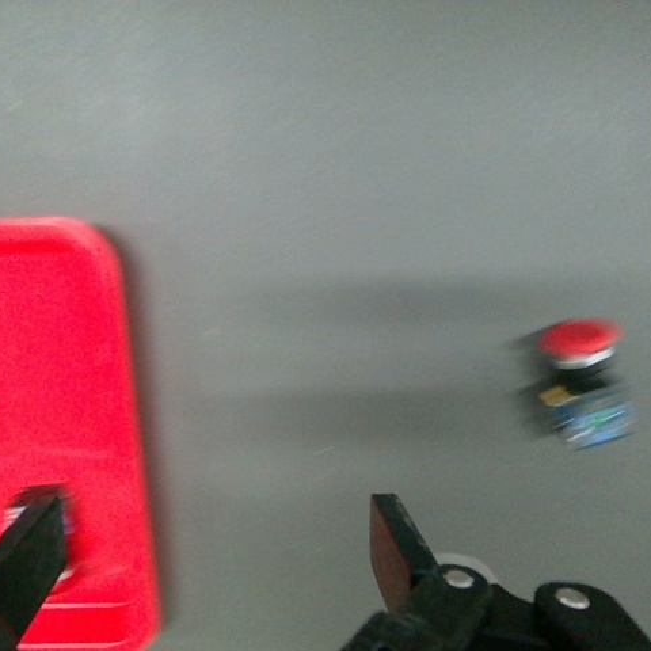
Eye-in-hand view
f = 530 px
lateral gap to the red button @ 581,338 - 8.6 in to the right.
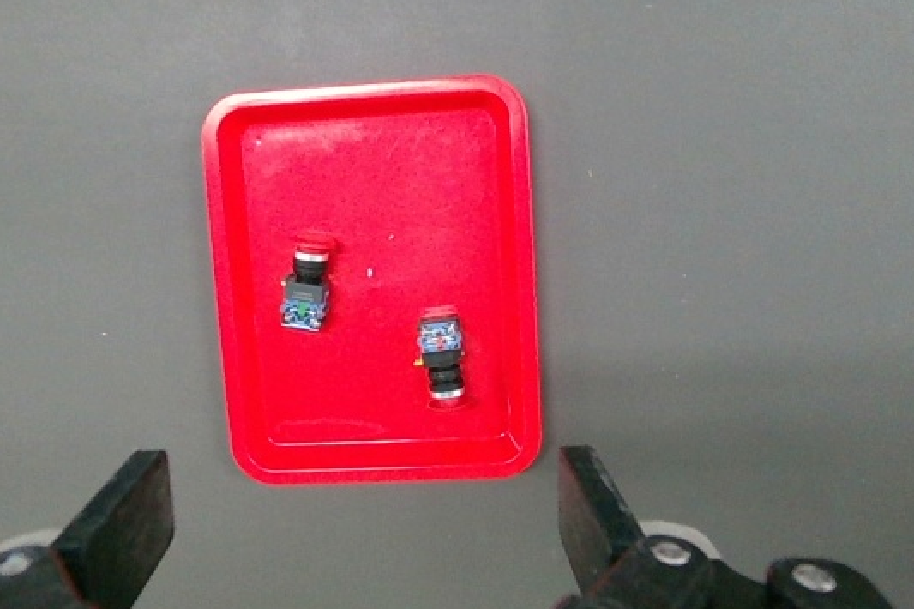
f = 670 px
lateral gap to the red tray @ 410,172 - 0.4 in to the right.
